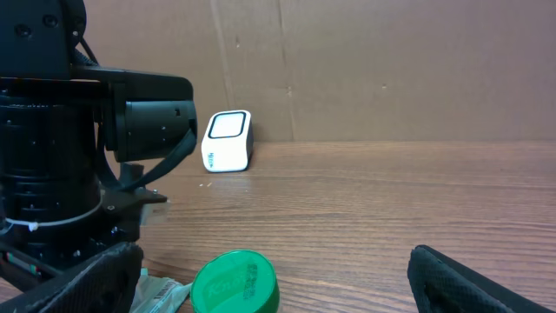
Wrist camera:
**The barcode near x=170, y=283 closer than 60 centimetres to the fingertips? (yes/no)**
yes

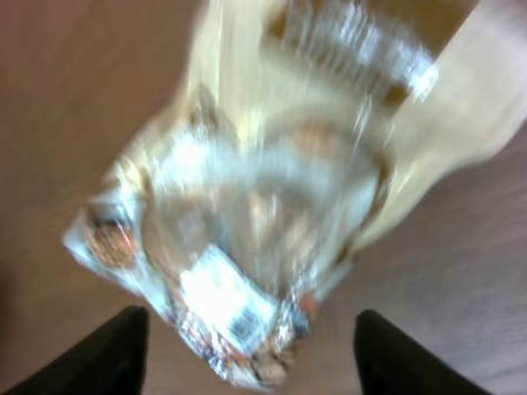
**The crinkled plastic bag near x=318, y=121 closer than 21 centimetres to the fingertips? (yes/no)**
yes

